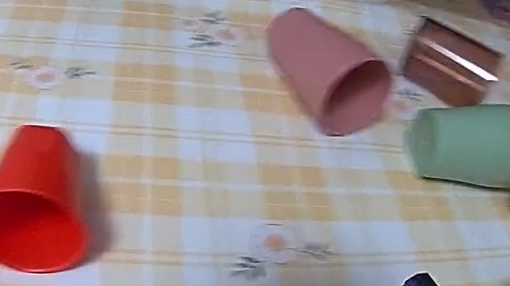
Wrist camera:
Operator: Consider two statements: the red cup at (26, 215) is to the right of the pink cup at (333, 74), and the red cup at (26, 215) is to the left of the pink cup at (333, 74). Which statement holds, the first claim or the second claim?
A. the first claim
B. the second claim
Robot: B
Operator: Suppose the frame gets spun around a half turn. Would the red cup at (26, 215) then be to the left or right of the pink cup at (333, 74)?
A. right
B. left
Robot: A
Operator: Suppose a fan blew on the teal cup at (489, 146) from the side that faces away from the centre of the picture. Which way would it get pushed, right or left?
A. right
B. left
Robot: B
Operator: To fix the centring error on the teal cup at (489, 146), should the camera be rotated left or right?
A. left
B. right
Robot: B
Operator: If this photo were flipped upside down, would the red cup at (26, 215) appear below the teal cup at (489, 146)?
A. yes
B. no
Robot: B
